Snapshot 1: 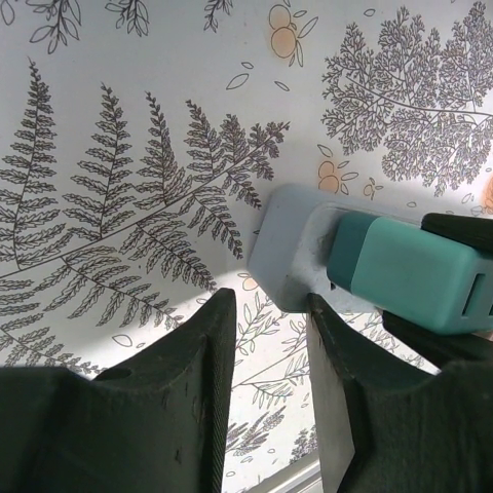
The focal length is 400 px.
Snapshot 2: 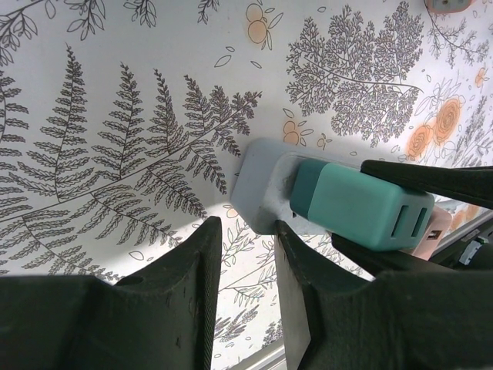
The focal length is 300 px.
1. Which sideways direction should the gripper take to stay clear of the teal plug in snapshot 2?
left
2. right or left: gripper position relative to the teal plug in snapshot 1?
left
